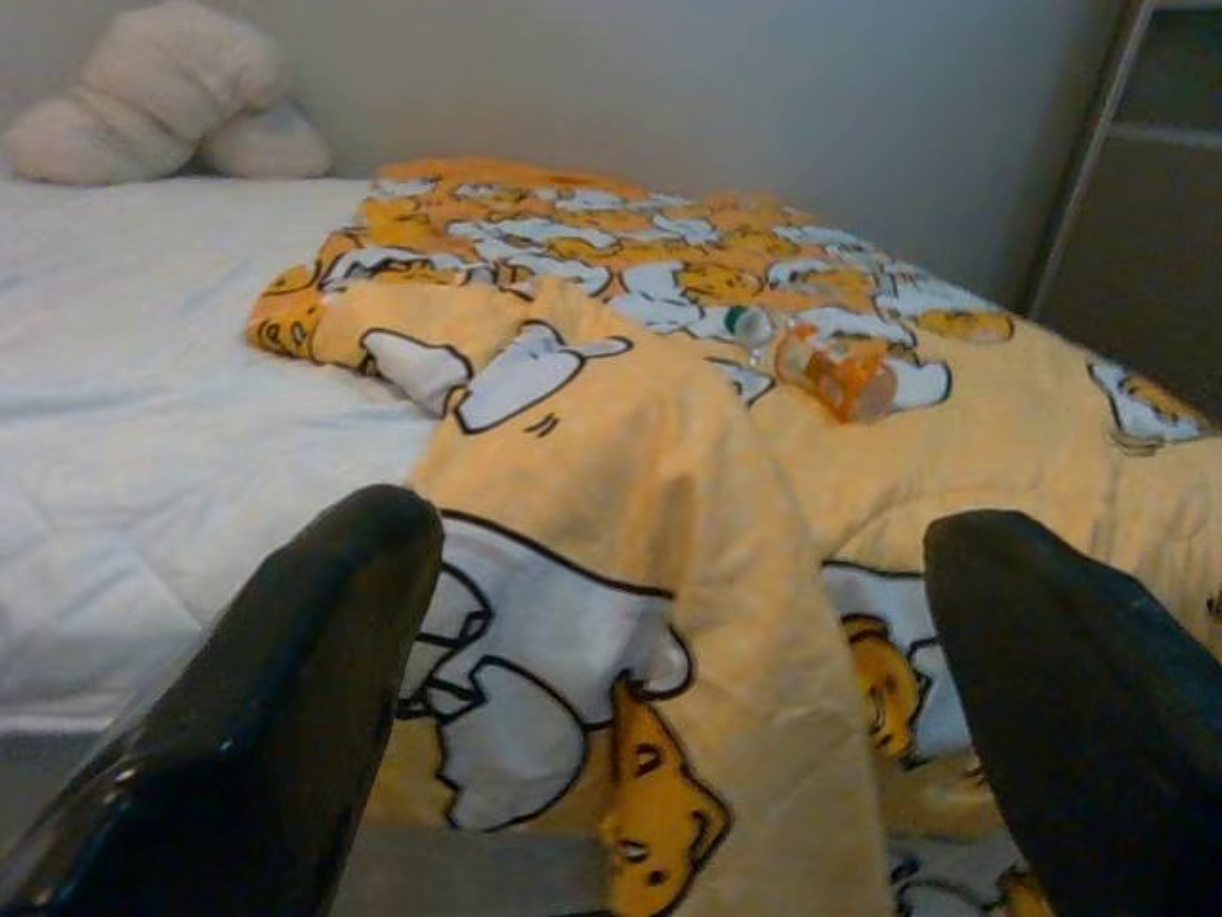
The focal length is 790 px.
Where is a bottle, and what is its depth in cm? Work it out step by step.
Location: (842, 371)
Edges: (775, 360), (896, 389)
Size in pixels = √((896 − 775)² + (389 − 360)²) = 124 px
Actual size ≈ 10.5 cm
Distance = focal length × actual size / size in pixels = 790 × 10.5 / 124 = 66.9 cm
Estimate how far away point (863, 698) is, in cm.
49.1
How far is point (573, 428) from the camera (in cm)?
50.2
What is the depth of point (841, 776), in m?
0.46
